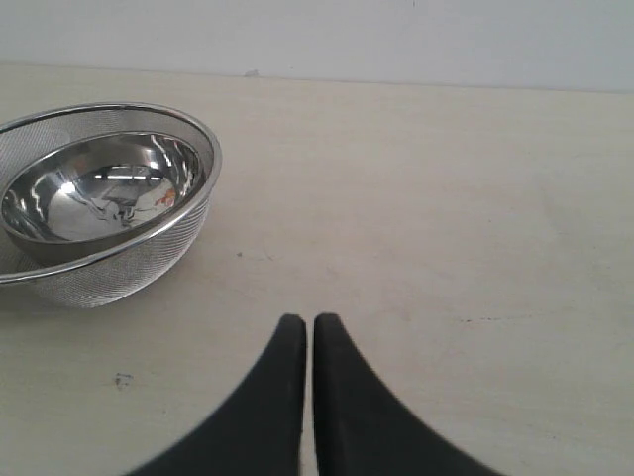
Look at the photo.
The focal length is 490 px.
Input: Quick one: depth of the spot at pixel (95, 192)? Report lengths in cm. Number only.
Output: 38.0
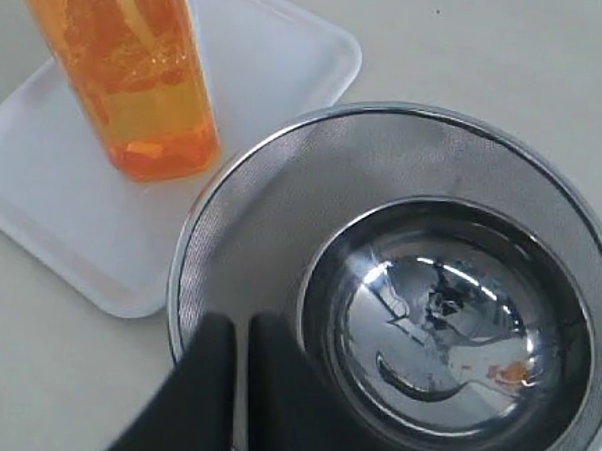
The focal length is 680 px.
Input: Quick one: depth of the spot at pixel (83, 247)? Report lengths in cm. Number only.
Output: 43.7
